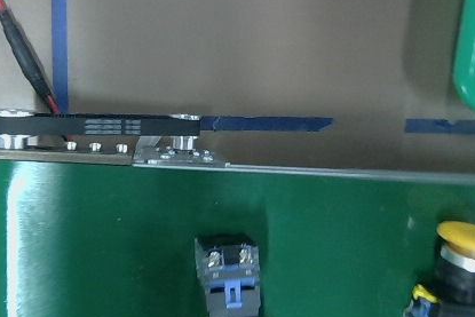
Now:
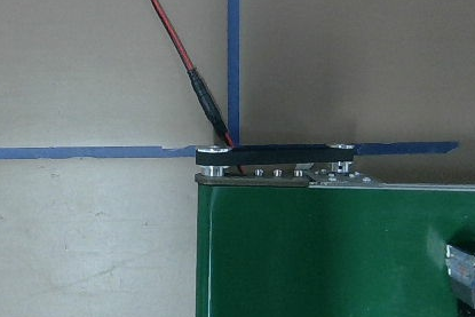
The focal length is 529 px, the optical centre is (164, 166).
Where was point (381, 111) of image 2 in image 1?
[243, 77]
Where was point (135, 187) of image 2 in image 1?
out of view
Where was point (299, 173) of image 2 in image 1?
[128, 148]
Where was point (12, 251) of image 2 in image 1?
out of view
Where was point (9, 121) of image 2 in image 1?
out of view
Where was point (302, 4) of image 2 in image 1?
out of view
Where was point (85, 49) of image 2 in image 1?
out of view
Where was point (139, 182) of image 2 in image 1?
out of view
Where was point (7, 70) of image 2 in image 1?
out of view
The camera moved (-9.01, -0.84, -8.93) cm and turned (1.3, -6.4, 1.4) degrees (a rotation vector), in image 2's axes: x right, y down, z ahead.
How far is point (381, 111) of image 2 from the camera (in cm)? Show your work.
In image 1: (243, 77)
Lens distortion: small
With the camera's turn undone = (243, 77) rotated by (-1.3, 6.4, -1.4) degrees = (302, 85)
Shift in x = 302 - 381 = -79 px
Pixels from centre = 302 - 164 = 138 px
Depth = (focal length · move right - pixels from centre · move ahead) / shift = (529 · (-9.01) - 138 · (-8.93)) / (-79) = (-4766.29 - (-1232.34)) / (-79) = -3533.95 / (-79) = 44.7 cm
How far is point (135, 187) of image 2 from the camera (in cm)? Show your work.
In image 1: out of view, so can't triangulate
Depth ≈ 46.8 cm
